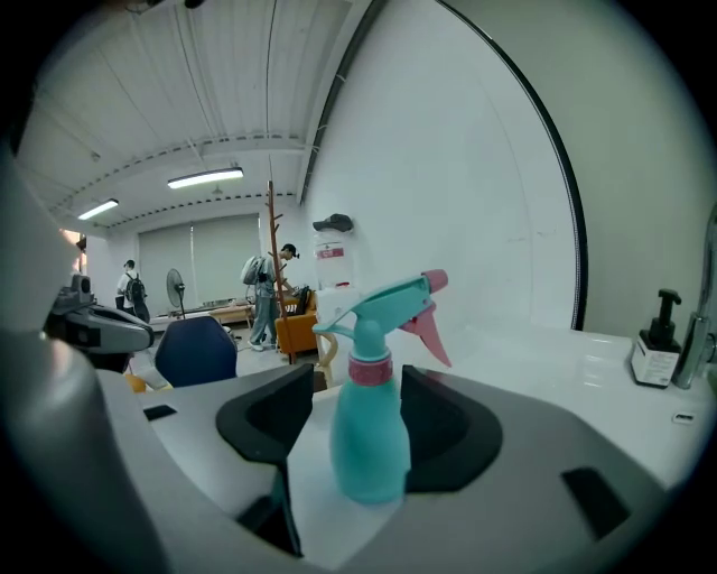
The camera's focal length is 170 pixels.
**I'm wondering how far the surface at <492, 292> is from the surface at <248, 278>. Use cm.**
Approx. 271 cm

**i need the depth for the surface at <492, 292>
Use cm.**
Approx. 38 cm

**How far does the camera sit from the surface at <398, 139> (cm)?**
Approx. 61 cm

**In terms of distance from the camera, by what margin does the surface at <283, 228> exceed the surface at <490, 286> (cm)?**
Approx. 352 cm

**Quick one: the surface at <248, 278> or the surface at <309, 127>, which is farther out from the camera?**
The surface at <248, 278>

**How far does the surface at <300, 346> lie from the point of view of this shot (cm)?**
Approx. 178 cm

